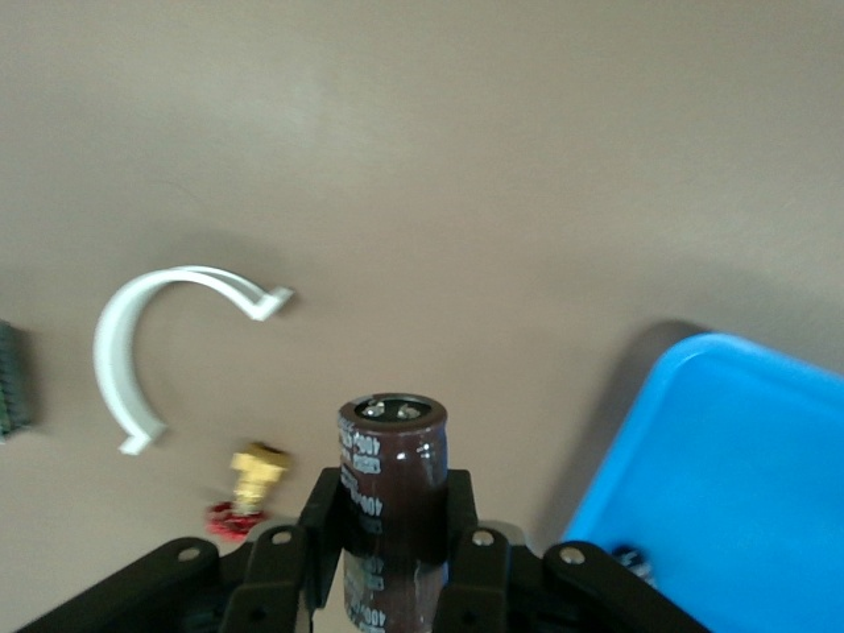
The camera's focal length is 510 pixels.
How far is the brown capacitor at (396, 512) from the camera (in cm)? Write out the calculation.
Actual span ≈ 2.6 cm
Opposite edges: (348, 512), (445, 512)
Span in the image = 445 - 348 = 97 px
Depth = focal length * actual span / span in the image = 510 * 2.6 / 97 = 13.7 cm
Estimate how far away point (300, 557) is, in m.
0.109
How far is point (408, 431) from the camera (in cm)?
12.9
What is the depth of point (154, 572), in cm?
10.2
